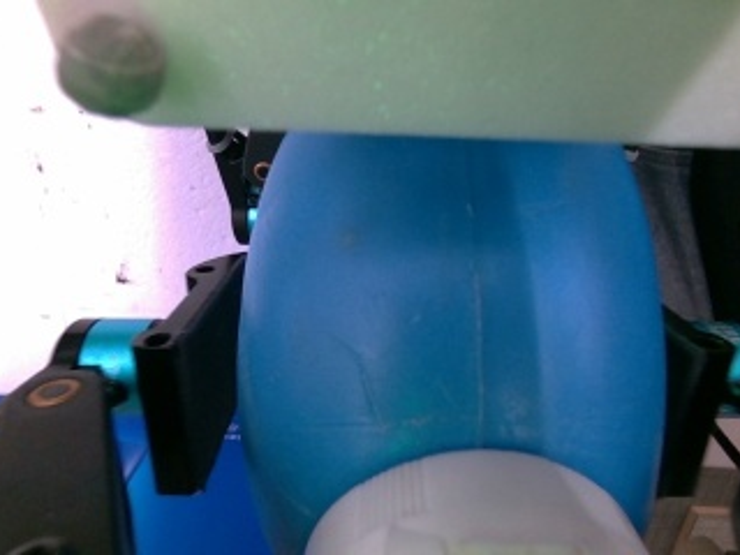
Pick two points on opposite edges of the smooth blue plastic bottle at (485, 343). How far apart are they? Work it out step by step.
Real size ≈ 5.4 cm
Opposite edges: (241, 343), (660, 343)
Apparent size = 660 − 241 = 419 px
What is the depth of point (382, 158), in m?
0.063
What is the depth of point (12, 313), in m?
0.312
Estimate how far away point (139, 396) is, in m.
0.079
